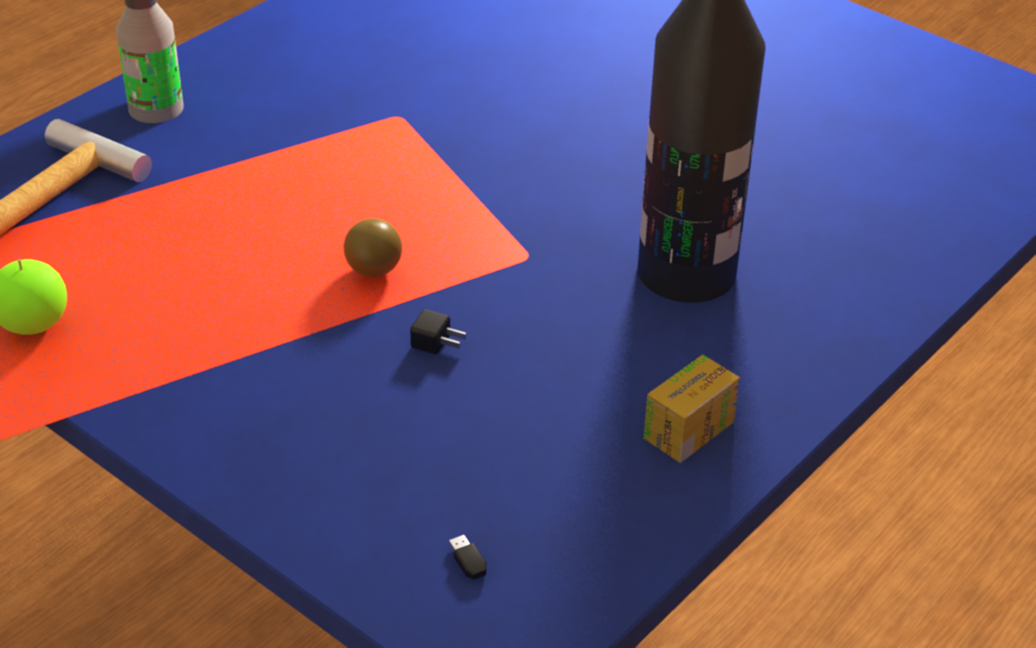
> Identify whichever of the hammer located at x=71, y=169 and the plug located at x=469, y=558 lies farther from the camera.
the hammer
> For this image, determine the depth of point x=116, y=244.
5.0ft
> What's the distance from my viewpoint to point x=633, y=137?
5.5ft
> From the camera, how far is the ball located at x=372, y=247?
4.8ft
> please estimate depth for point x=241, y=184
5.2ft
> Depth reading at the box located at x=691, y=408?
4.2ft
